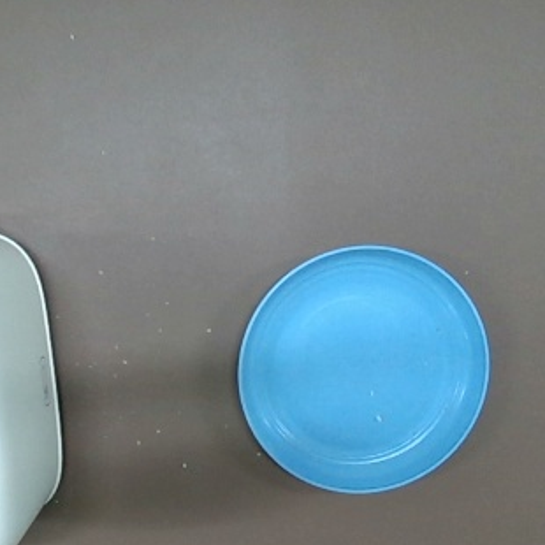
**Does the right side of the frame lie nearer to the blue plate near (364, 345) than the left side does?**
Yes

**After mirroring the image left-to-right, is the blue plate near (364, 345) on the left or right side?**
Left

